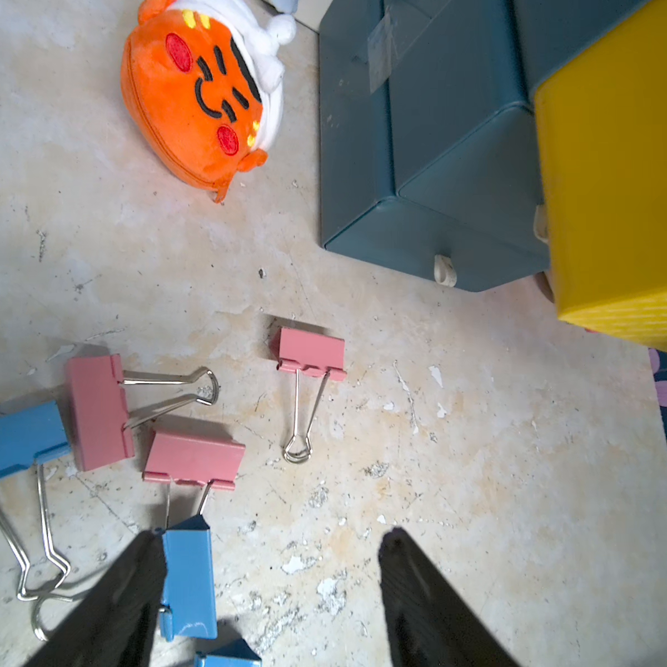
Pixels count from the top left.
(1) What is the depth gap between the gripper fingertips and the pink binder clip at pixel (194, 459), along the approach direction only? Tell me briefly.
Solution: 8.9 cm more.
(2) Looking down the gripper's axis, how far ahead of the tips is the blue binder clip at pixel (189, 577)? Tell me briefly.
Solution: Roughly 5.2 cm ahead of the tips.
(3) Operator question: is the blue binder clip at pixel (189, 577) to the gripper's left in this view?
Solution: Yes
(4) How far should you strafe to line up with the pink binder clip at pixel (194, 459)? Tell me briefly.
Solution: Looks like 4.6 cm to the left.
(5) In the robot's wrist image, does the tool tip move up or down to aim at the blue binder clip at pixel (189, 577)? Tell me briefly.
Solution: Down from the camera's view.
